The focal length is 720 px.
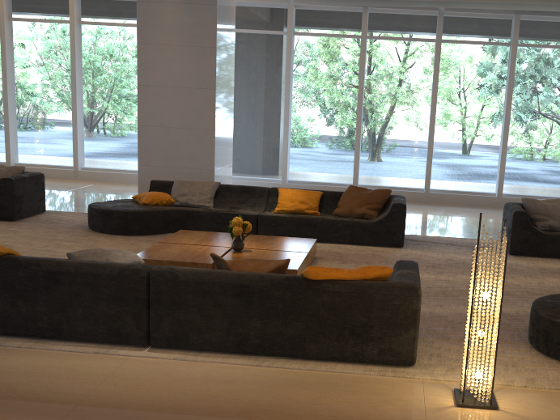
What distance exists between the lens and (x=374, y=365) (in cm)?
486

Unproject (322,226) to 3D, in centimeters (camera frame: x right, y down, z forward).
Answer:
(54, 22, 911)

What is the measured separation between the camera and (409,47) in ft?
44.2

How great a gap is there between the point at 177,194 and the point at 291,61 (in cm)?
496

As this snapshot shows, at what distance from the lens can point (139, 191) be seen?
11911 millimetres

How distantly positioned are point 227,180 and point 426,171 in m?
3.78

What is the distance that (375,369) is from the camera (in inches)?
189

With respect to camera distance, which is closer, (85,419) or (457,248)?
(85,419)

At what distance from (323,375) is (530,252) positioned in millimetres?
4953

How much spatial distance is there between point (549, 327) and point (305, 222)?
4449 millimetres

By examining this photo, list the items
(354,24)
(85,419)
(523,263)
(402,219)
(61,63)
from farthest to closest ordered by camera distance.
(61,63)
(354,24)
(402,219)
(523,263)
(85,419)

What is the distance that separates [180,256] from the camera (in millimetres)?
7115

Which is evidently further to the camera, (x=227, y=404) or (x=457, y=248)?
(x=457, y=248)

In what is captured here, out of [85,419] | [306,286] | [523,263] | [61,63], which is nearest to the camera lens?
[85,419]

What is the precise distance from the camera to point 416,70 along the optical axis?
1350 centimetres

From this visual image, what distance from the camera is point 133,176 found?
14461 millimetres

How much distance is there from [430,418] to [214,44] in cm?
843

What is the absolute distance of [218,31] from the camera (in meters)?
11.4

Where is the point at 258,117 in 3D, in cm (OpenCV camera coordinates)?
(-40, -177, 1411)

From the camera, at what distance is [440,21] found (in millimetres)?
13092

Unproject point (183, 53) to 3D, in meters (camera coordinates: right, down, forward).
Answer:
(-1.47, -2.40, 11.47)

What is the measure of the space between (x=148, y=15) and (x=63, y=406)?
8.42 meters

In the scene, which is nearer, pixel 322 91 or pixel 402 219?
pixel 402 219
